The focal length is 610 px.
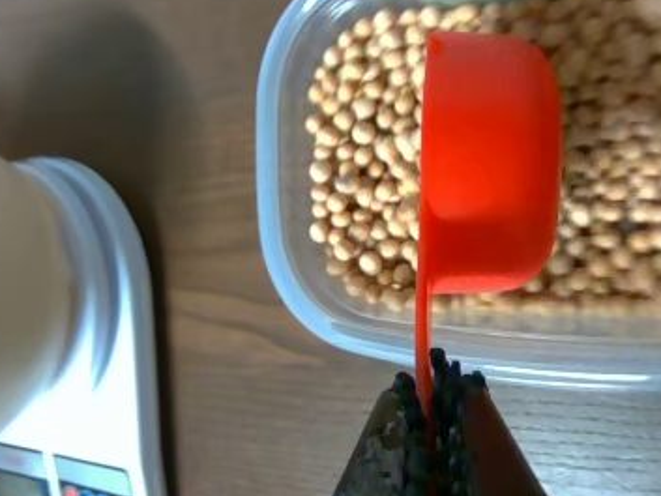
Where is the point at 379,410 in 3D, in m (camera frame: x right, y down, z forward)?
(0.008, 0.024, 0.091)

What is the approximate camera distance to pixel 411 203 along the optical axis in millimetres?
187

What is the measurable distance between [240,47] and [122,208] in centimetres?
10.6

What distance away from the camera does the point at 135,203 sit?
1.131 feet

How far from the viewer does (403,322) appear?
17.8 cm

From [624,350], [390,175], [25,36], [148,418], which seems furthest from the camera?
[25,36]

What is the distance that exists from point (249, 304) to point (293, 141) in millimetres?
123

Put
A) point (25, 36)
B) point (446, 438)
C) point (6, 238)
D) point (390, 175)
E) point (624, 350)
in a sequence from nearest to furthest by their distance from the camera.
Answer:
point (446, 438) < point (624, 350) < point (390, 175) < point (6, 238) < point (25, 36)

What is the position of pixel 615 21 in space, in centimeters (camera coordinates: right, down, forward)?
(7.6, -6.1, 15.2)

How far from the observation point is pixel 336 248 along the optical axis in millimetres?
195

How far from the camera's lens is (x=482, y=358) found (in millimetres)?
158

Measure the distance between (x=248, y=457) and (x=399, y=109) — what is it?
195mm

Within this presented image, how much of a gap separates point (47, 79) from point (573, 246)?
0.341m

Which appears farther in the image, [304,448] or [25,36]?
[25,36]

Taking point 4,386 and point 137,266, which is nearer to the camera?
point 4,386

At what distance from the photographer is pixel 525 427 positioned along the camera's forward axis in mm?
223

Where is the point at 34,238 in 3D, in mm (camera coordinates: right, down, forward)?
(-130, -5, 290)

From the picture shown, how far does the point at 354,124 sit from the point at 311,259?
0.148ft

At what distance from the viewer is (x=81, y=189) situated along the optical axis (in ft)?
1.086

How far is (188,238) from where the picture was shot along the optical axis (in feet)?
1.056

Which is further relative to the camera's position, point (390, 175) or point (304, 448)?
point (304, 448)

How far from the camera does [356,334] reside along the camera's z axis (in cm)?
17.9

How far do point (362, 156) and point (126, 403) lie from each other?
7.86 inches
